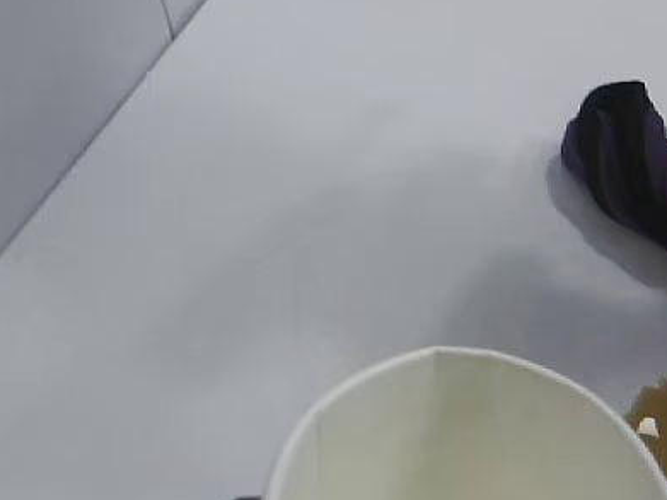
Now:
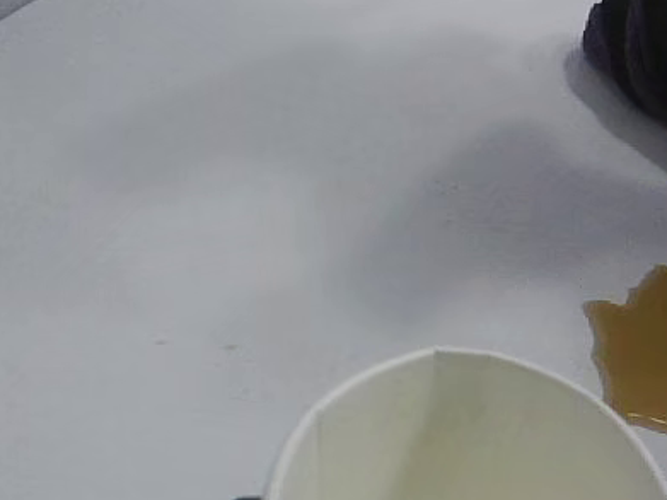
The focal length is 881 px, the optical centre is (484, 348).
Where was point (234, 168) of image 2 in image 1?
[277, 338]
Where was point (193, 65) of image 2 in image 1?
[220, 229]
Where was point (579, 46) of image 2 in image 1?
[558, 158]
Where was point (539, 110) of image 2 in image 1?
[529, 231]
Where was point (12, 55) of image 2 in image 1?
[61, 243]
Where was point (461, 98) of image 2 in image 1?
[459, 228]
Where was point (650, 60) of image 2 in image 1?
[624, 186]
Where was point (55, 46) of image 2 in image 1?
[96, 227]
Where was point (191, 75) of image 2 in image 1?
[221, 242]
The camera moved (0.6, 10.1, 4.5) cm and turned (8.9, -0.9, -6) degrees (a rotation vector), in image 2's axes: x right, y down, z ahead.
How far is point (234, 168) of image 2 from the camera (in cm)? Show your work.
Same point in image 1: (277, 338)
Lens distortion: small
With the camera's turn undone = (277, 338) rotated by (-8.9, 0.9, 6) degrees = (285, 454)
Disparity in y = 454 - 168 = 286 px
Pixels from centre = 454 - 348 = 106 px
Depth = (focal length * move down - pixels from centre * move ahead) / disparity = (881 * 10.1 - 106 * 4.5) / 286 = (8898.1 - 477) / 286 = 8421.1 / 286 = 29.4 cm
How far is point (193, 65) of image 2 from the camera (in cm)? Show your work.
Same point in image 1: (220, 229)
Lens distortion: small
With the camera's turn undone = (220, 229) rotated by (-8.9, 0.9, 6) degrees = (244, 341)
Disparity in y = 341 - 65 = 276 px
Pixels from centre = 341 - 348 = -7 px
Depth = (focal length * move down - pixels from centre * move ahead) / disparity = (881 * 10.1 - (-7) * 4.5) / 276 = (8898.1 - (-31.5)) / 276 = 8929.6 / 276 = 32.4 cm
